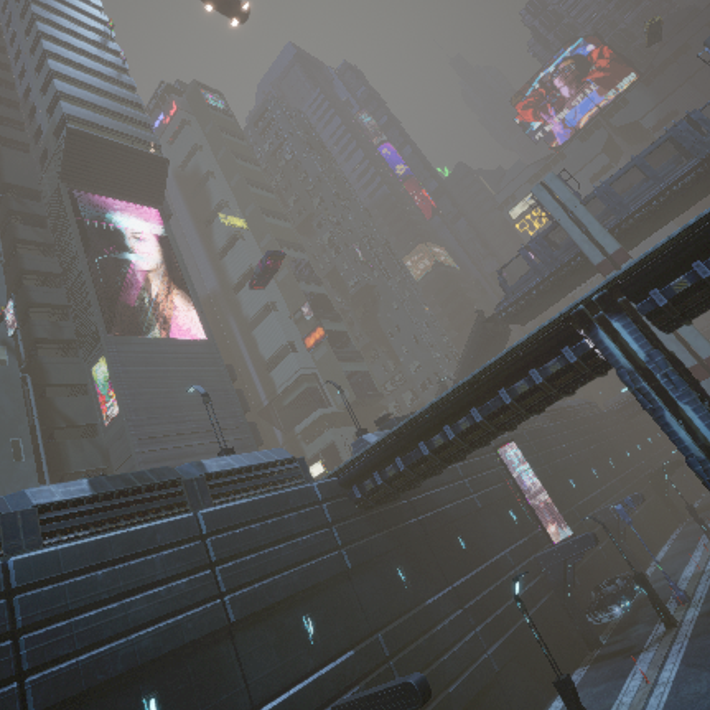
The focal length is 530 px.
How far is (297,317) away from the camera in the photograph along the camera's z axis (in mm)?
65252

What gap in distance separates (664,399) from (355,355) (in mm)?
47397

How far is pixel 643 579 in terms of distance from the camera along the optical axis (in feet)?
94.6

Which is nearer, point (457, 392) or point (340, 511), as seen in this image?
point (457, 392)

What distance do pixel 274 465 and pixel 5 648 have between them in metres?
11.6

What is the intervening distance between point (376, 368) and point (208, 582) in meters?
64.5

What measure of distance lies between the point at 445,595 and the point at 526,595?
6799 millimetres

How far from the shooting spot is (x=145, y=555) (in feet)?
54.3

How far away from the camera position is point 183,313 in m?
42.9

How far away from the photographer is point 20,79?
44858 mm

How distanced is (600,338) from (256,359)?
51.6 meters

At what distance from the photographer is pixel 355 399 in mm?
59802

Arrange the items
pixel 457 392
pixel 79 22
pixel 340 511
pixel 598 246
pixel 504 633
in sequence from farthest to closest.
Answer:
pixel 79 22 → pixel 598 246 → pixel 504 633 → pixel 340 511 → pixel 457 392

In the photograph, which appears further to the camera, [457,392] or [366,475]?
[366,475]

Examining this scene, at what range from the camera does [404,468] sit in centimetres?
2230

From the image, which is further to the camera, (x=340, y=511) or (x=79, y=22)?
(x=79, y=22)

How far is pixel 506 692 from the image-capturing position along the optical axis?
24741 millimetres

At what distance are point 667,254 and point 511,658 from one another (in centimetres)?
1889

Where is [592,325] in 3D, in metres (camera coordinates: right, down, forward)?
(7.70, -1.08, 18.08)

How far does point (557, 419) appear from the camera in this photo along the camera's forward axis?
1999 inches

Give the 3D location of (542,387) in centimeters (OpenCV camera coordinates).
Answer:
(641, 103, 1915)

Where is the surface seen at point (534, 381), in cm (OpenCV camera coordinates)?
(617, 81, 1926)

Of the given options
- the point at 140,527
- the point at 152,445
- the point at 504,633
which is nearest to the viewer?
the point at 140,527
